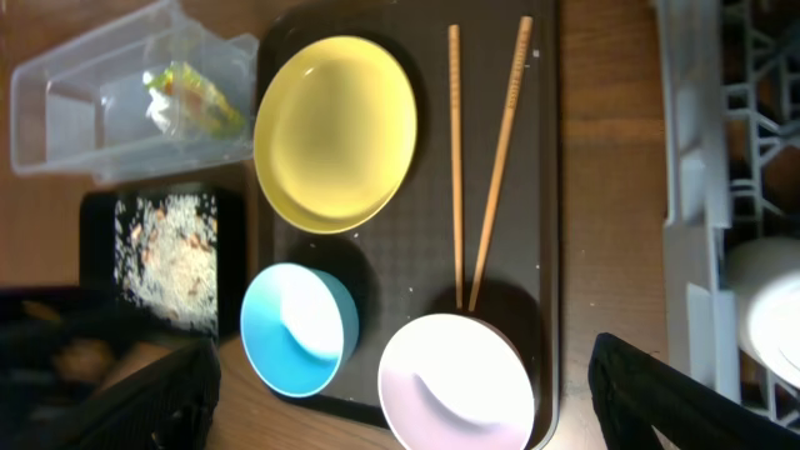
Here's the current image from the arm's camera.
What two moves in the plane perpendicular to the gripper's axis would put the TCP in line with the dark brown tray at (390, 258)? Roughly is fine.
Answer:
The sideways and vertical offset from the gripper's axis to the dark brown tray at (390, 258) is 0.01 metres left and 0.11 metres down.
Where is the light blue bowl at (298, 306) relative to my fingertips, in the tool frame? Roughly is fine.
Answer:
Go 0.10 metres left, 0.17 metres down and 0.26 metres forward.
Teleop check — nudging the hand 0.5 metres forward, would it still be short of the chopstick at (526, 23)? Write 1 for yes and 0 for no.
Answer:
0
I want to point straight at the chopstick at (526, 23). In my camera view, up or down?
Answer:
Up in the wrist-cam view.
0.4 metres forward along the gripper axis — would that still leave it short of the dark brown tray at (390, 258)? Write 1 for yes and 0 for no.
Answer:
0
